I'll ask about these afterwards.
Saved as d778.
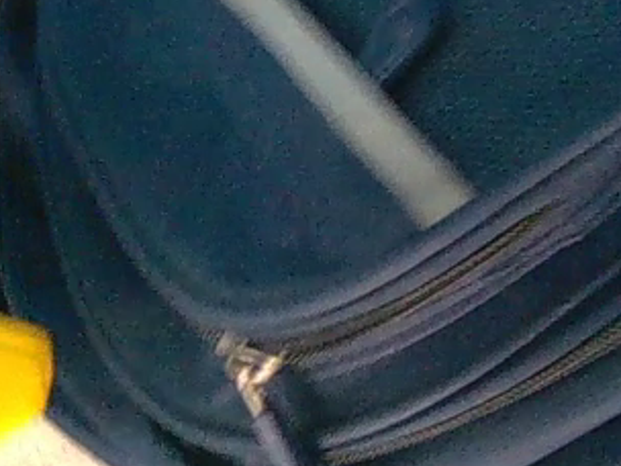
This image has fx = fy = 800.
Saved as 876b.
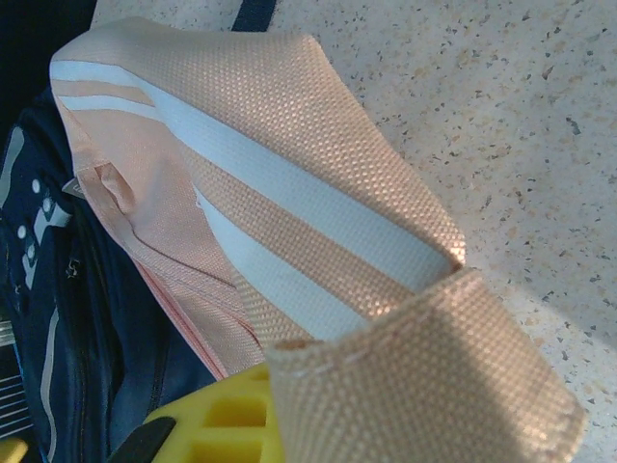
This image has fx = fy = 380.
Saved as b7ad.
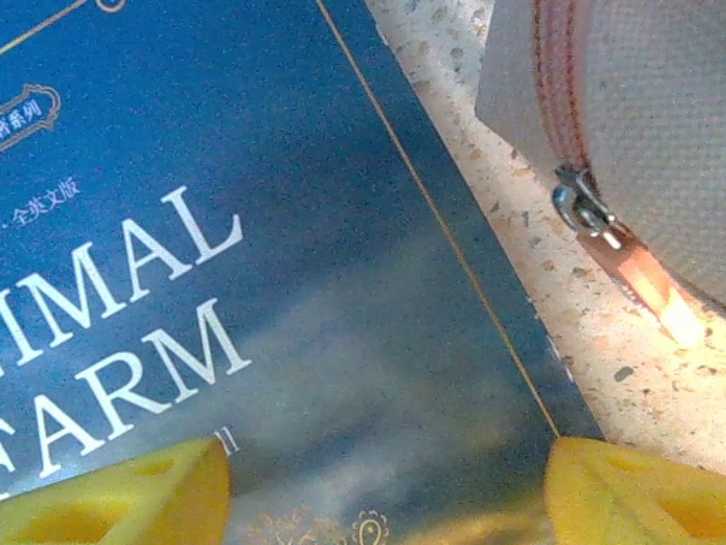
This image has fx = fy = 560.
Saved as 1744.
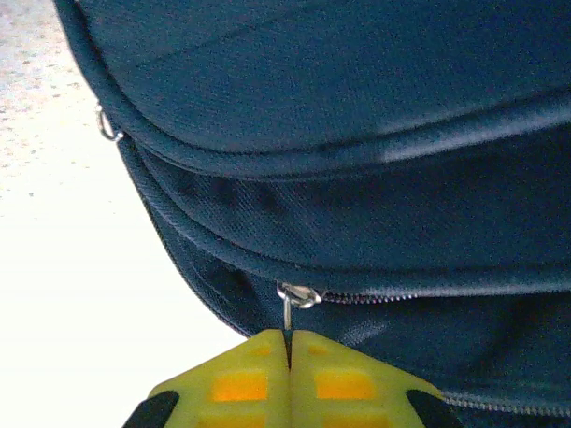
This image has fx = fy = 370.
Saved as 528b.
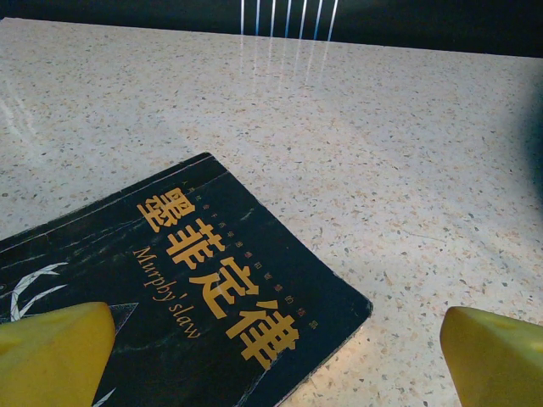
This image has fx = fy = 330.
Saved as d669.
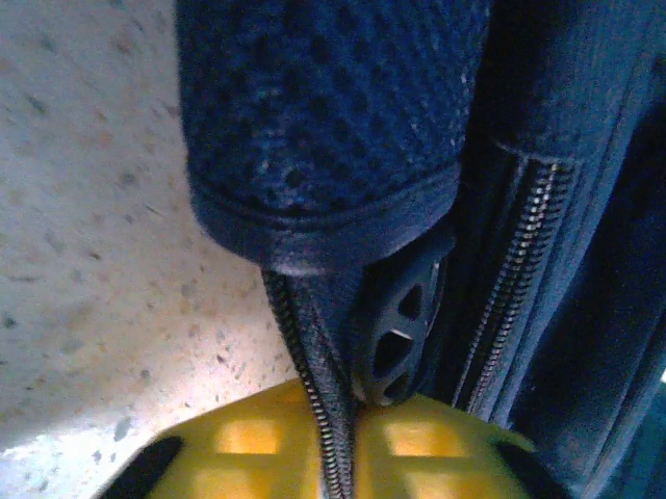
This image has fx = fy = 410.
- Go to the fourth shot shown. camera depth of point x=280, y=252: 4 inches.
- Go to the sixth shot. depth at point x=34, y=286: 3 inches.
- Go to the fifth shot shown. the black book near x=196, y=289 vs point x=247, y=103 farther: Point x=247, y=103.
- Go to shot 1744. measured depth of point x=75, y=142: 9 inches.
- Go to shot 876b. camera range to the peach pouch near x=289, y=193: 3 inches.
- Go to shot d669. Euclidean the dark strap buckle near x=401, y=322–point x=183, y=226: 2 inches.
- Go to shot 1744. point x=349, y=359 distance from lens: 3 inches.
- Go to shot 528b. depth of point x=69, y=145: 10 inches.
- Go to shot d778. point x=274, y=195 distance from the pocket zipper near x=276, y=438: 2 inches.
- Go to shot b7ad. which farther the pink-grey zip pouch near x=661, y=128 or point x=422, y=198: Point x=422, y=198.
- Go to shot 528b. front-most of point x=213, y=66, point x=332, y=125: Point x=332, y=125.
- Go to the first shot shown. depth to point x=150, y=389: 8 inches.
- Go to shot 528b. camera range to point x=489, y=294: 7 inches.
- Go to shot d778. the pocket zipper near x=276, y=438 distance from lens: 6 inches.
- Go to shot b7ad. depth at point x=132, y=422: 4 inches.
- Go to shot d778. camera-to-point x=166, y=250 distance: 7 inches.
